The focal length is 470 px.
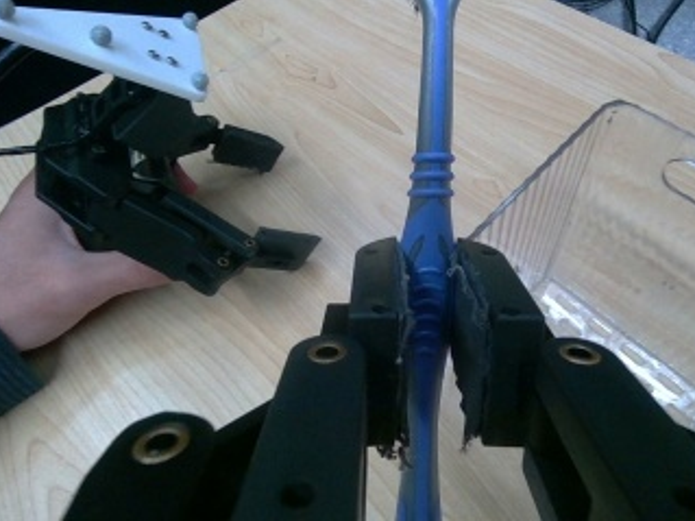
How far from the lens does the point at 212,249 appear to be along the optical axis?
0.729 ft

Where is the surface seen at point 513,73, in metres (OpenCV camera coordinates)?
(0.123, -0.140, 0.344)

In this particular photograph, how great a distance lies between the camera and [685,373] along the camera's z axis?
0.720 ft

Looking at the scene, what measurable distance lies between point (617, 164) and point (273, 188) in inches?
8.17

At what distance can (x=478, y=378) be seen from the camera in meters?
0.079

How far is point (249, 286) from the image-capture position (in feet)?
0.915

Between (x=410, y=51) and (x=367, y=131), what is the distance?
93mm

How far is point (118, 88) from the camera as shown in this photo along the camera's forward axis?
206 mm

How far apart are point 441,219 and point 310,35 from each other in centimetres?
35.3

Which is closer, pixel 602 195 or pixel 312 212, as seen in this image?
pixel 602 195

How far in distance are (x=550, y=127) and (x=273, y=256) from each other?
206mm

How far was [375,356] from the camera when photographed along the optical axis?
0.077m

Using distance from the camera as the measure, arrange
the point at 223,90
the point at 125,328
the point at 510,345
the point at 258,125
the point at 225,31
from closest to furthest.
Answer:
the point at 510,345 < the point at 125,328 < the point at 258,125 < the point at 223,90 < the point at 225,31

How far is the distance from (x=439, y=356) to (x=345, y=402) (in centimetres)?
3.9

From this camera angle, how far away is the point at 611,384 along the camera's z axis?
63 mm

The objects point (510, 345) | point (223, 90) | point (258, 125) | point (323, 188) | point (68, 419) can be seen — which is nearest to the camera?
point (510, 345)

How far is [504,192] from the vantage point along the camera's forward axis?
289 millimetres

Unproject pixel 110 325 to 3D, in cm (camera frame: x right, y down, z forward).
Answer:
(-13.5, 3.7, 27.7)

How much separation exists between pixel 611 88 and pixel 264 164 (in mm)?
249

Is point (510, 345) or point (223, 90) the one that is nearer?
point (510, 345)

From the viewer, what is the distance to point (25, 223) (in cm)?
23.9

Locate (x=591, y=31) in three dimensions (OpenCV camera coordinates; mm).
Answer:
(192, -180, 357)

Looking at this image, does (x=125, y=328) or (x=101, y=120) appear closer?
(x=101, y=120)
